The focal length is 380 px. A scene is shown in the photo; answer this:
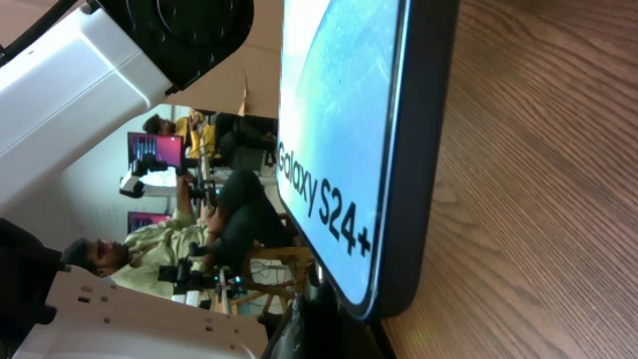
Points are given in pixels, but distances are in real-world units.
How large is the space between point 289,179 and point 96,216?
350.4 centimetres

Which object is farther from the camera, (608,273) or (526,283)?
(526,283)

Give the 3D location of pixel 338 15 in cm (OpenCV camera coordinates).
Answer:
(0.3, -2.9, 6.7)

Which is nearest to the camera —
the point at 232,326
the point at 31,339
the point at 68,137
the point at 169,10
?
the point at 169,10

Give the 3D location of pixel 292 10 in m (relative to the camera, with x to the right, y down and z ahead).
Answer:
(-0.007, -0.045, 0.100)

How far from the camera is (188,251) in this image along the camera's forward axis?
162.7 cm

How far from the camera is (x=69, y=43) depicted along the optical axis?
18.9cm

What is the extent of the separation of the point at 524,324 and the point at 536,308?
0.059 ft

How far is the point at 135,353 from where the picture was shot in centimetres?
32.3

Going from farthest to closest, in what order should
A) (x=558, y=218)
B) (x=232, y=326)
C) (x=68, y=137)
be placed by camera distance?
1. (x=232, y=326)
2. (x=558, y=218)
3. (x=68, y=137)

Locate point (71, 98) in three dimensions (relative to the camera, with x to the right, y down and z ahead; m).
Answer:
(-0.130, -0.043, 0.202)

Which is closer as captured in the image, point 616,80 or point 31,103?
point 31,103

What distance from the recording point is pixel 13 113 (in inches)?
7.85

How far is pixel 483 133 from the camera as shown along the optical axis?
12.55 inches

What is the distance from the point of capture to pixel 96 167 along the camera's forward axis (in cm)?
297.7

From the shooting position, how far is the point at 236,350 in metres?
0.363

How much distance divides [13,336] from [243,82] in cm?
58.8

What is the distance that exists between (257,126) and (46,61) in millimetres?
2780

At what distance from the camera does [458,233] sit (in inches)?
13.34

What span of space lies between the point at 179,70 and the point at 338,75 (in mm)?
165

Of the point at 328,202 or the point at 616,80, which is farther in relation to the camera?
the point at 616,80

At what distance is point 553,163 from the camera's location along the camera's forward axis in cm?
25.8

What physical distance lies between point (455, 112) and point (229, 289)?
1553 mm
